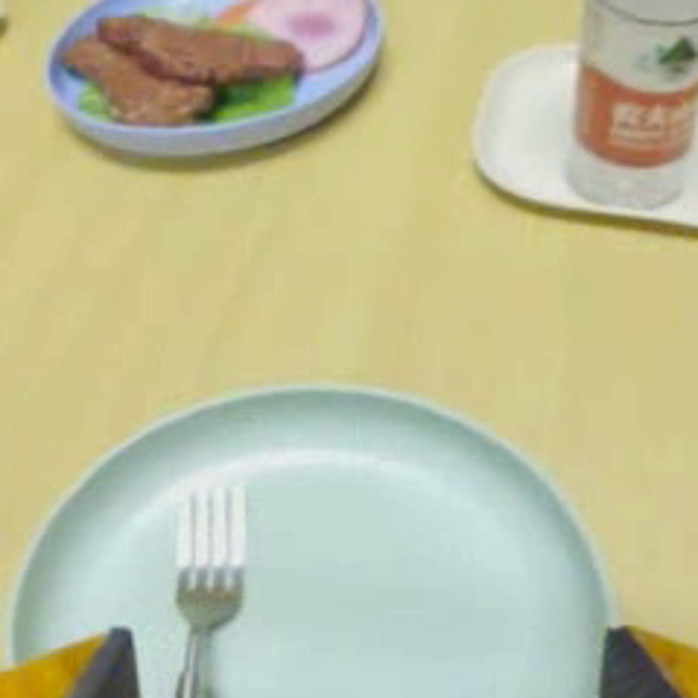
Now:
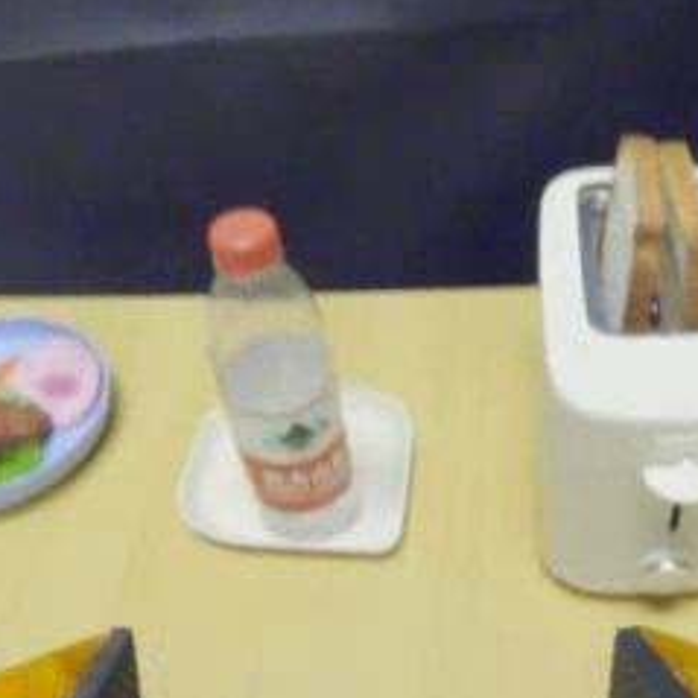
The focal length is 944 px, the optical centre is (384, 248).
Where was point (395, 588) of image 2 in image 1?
out of view
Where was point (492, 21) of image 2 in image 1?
out of view
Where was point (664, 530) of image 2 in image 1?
out of view
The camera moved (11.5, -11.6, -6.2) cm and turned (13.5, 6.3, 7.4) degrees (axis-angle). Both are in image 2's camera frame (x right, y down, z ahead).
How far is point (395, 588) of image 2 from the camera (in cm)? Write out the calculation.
Same point in image 1: out of view, so can't triangulate
Estimated depth ≈ 47.9 cm
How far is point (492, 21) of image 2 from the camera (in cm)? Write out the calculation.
Same point in image 1: out of view, so can't triangulate
Estimated depth ≈ 73.0 cm
